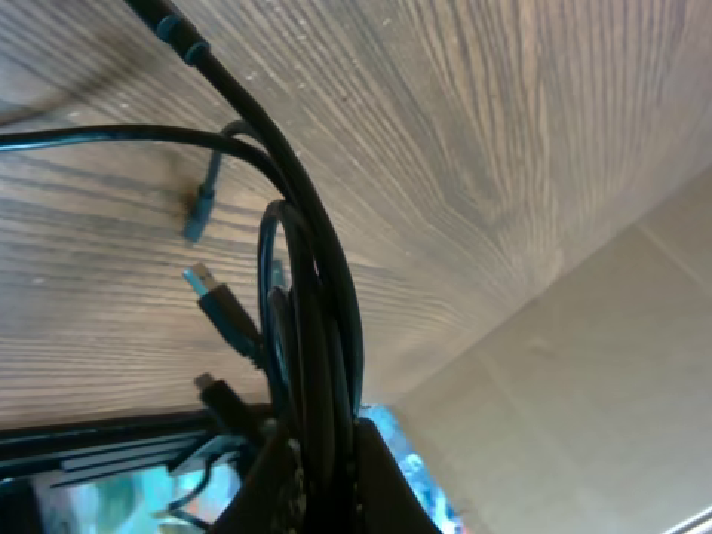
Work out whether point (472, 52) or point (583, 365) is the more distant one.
point (583, 365)

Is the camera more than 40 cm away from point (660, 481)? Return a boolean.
true

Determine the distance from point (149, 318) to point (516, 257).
47.1 cm

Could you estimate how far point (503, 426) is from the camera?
92.8 cm

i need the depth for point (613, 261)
90.4 cm

